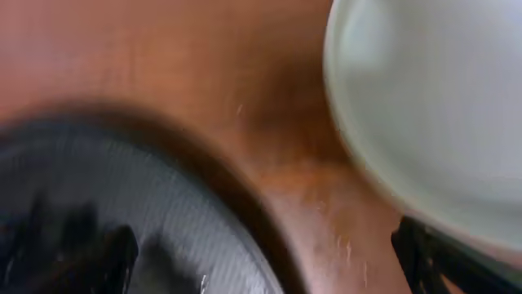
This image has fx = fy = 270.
Going by the hand-eye camera, the hand must shift toward the pale plate seen at <431, 106> up.
In the photo, the pale plate seen at <431, 106> is found to the right of the gripper.
